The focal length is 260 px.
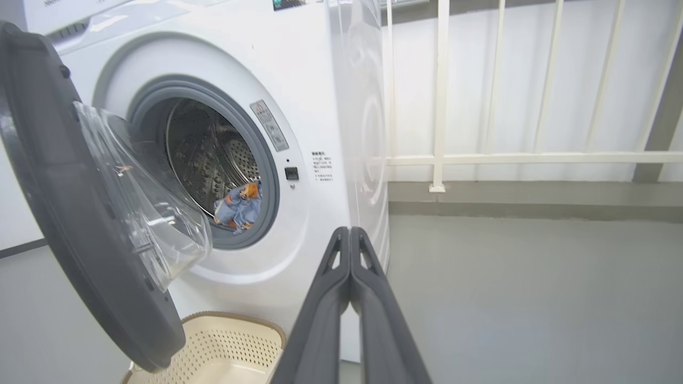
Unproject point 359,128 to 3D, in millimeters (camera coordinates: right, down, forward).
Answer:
(32, -110, 456)

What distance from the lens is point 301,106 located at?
1.179 feet

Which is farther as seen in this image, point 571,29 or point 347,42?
point 571,29

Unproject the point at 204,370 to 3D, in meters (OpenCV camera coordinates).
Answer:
(-0.319, 0.417, 0.596)

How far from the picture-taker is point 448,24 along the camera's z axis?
2.932ft

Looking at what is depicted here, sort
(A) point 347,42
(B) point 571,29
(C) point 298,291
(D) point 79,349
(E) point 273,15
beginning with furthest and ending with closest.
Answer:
(B) point 571,29 → (D) point 79,349 → (C) point 298,291 → (A) point 347,42 → (E) point 273,15

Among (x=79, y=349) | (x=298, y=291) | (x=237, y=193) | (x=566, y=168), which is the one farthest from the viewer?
(x=566, y=168)

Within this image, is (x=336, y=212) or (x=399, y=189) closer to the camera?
(x=336, y=212)

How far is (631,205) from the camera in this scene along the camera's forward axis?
88.7cm

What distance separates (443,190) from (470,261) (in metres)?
0.39

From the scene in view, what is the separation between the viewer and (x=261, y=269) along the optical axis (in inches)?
20.75

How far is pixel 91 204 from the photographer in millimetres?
206

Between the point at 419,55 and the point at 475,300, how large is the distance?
89.8cm

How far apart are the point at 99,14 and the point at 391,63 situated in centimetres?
89.5

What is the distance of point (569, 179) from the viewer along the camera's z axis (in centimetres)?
112.8

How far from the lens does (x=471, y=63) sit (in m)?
1.02

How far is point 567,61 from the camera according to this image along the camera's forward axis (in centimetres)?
91.8

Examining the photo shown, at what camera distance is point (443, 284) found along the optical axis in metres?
0.76

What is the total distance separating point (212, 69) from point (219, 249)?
1.151ft

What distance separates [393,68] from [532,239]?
0.81 meters

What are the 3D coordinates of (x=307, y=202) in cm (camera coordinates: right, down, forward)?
(-5.5, 1.7, 42.5)

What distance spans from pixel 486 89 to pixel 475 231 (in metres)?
0.57

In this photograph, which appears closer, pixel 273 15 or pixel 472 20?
pixel 273 15
